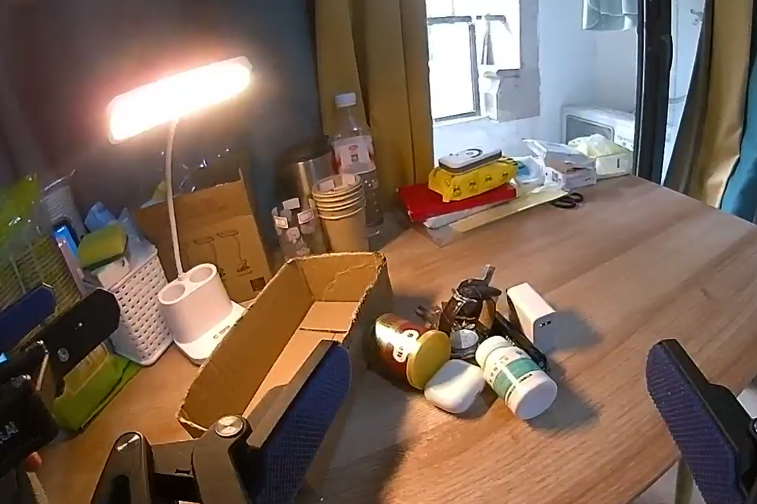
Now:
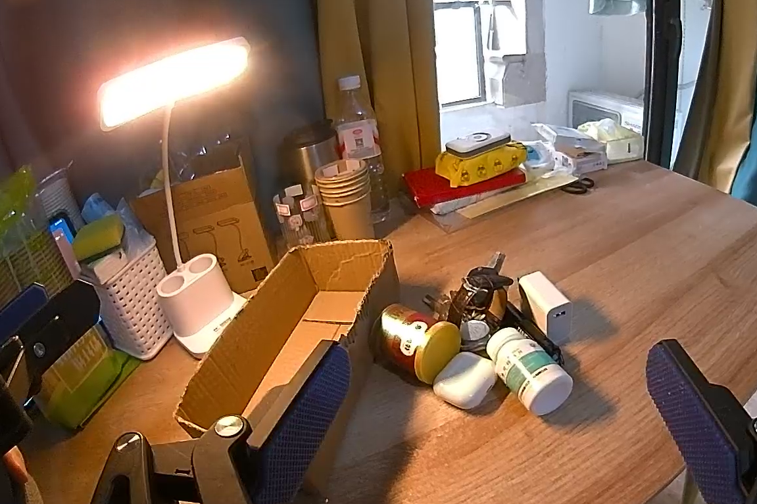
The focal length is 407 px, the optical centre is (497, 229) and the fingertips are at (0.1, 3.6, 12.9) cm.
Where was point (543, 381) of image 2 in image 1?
[528, 386]
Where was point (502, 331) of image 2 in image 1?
[490, 339]
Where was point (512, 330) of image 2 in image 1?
[500, 339]
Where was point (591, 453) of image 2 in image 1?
[574, 455]
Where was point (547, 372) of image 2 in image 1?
[532, 378]
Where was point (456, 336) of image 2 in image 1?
[447, 344]
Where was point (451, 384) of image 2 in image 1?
[441, 390]
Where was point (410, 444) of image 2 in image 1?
[401, 446]
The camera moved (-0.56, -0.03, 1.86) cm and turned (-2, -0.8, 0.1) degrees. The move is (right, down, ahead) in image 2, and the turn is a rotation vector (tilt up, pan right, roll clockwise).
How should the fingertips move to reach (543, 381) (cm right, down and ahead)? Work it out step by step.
Same point in image 1: (528, 386)
Lens distortion: too large to triangulate
Depth by eye ~ 29.1 cm
Right of the camera ~ 3.5 cm
Down from the camera ~ 11.5 cm
From the fingertips = (right, down, depth) - fingertips = (3.5, 11.5, 29.1) - (0.1, 3.6, 12.9) = (3.4, 7.9, 16.2) cm
Between the fingers? no
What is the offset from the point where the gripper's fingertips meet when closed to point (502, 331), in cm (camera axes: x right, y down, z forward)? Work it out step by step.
Same point in image 1: (490, 339)
Lens distortion: small
Without the rotation = (490, 339) rotated by (2, 0.8, -0.1) degrees = (496, 324)
Disparity in y = 324 - 331 = -7 px, too small to triangulate
Depth by eye ~ 34.4 cm
Right of the camera ~ 0.4 cm
Down from the camera ~ 8.9 cm
From the fingertips = (right, down, depth) - fingertips = (0.4, 8.9, 34.4) - (0.1, 3.6, 12.9) = (0.3, 5.3, 21.5) cm
Between the fingers? no
